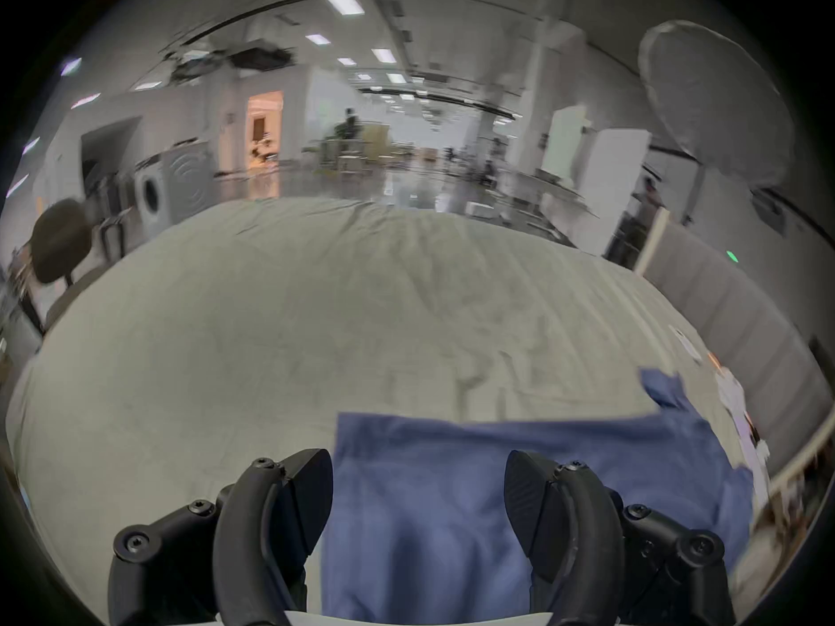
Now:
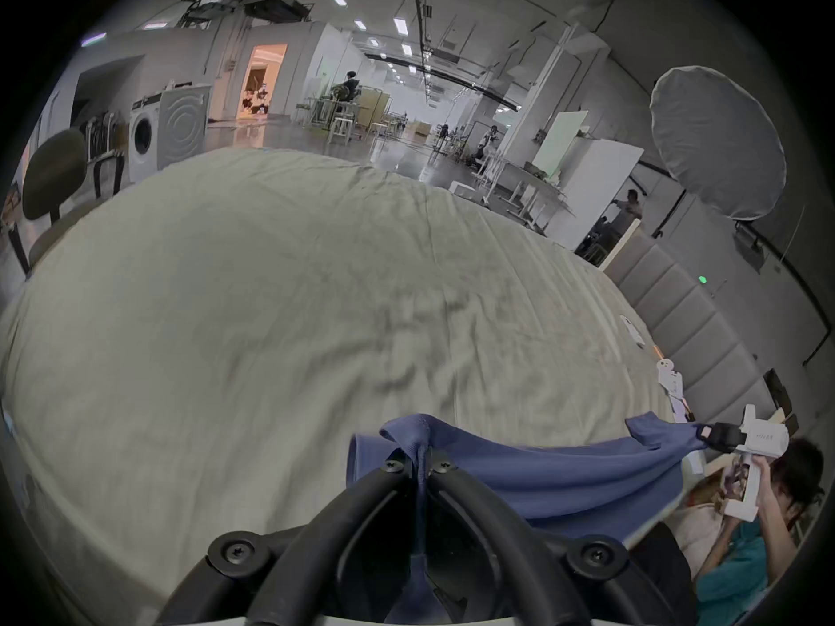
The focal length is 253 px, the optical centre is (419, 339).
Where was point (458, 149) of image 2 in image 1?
[469, 169]
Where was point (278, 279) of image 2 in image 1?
[238, 375]
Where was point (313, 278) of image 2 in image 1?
[277, 368]
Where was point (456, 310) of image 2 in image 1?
[474, 385]
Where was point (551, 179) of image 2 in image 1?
[565, 182]
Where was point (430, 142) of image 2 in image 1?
[440, 166]
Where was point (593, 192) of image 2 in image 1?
[611, 189]
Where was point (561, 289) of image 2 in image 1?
[604, 312]
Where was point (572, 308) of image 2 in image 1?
[620, 335]
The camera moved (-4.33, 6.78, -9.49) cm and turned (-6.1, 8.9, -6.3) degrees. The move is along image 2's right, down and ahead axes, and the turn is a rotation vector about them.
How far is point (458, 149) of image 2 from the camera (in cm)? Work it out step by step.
Same point in image 1: (469, 169)
Lens distortion: too large to triangulate
Estimated depth ≈ 571.0 cm
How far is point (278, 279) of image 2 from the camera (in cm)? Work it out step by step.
Same point in image 1: (238, 375)
Lens distortion: too large to triangulate
Estimated depth ≈ 28.1 cm
